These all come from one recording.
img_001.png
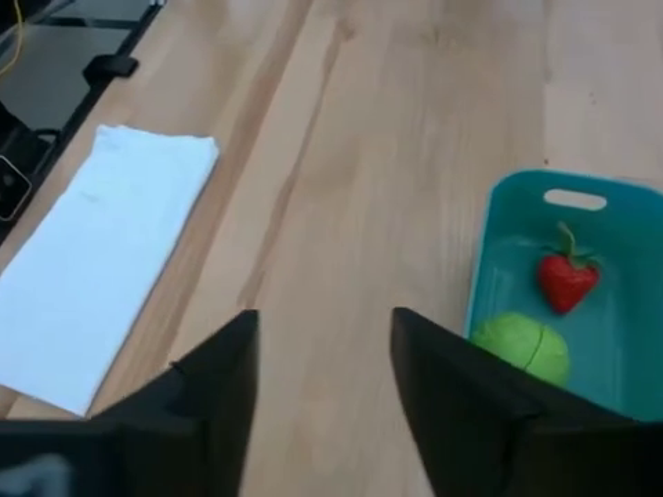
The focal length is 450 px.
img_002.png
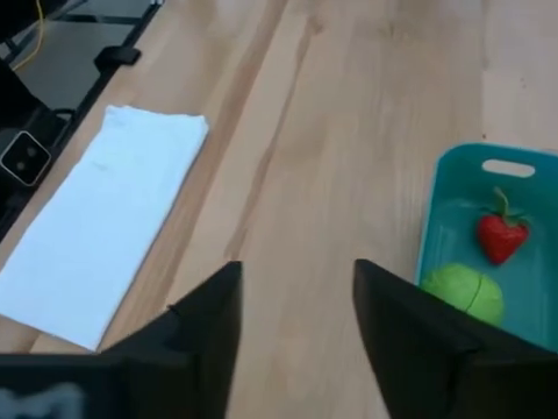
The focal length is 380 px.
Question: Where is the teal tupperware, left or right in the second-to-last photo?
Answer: Right

